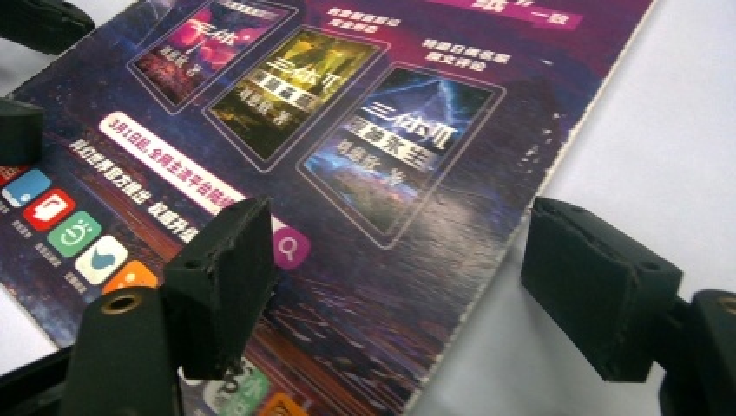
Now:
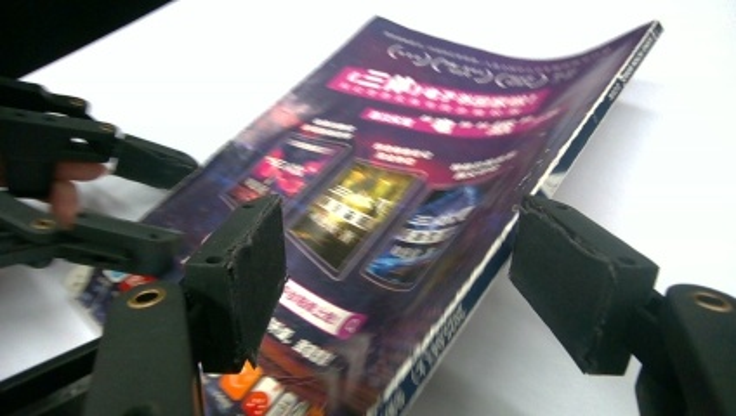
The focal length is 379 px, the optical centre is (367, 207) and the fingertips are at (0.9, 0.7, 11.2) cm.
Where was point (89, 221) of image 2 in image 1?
out of view
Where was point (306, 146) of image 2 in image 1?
[241, 8]
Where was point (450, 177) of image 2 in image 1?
[421, 57]
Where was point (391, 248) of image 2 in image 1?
[338, 141]
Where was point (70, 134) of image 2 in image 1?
out of view
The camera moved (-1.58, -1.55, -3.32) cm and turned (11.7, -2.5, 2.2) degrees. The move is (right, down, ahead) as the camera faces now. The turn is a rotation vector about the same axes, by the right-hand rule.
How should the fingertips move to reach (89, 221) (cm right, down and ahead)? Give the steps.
Same point in image 1: out of view, so can't triangulate
Depth by eye ≈ 14.5 cm
Right of the camera ≈ -10.8 cm
Down from the camera ≈ 0.5 cm
From the fingertips = (right, down, depth) − fingertips = (-10.8, 0.5, 14.5) − (0.9, 0.7, 11.2) = (-11.7, -0.2, 3.3) cm
Between the fingers? no
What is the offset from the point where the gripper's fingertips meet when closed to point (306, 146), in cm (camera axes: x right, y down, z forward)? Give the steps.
Same point in image 1: (241, 8)
Lens distortion: small
Without the rotation = (241, 8) rotated by (-11.7, 2.5, -2.2) degrees = (263, 104)
Disparity in x = 263 − 306 = -43 px
Pixels from centre = 263 − 367 = -104 px
Depth = (focal length × move right − pixels from centre × move ahead) ÷ disparity = (379 × (-1.58) − (-104) × (-3.32)) ÷ (-43) = (-598.82 − 345.28) ÷ (-43) = -944.1 ÷ (-43) = 22.0 cm
Right of the camera = (x − centre x) × depth ÷ focal length = (306 − 367) × 22.0 ÷ 379 = -3.5 cm
Down from the camera = (y − centre y) × depth ÷ focal length = (146 − 207) × 22.0 ÷ 379 = -3.5 cm
From the fingertips = (right, down, depth) − fingertips = (-3.5, -3.5, 22.0) − (0.9, 0.7, 11.2) = (-4.4, -4.2, 10.8) cm
Between the fingers? no
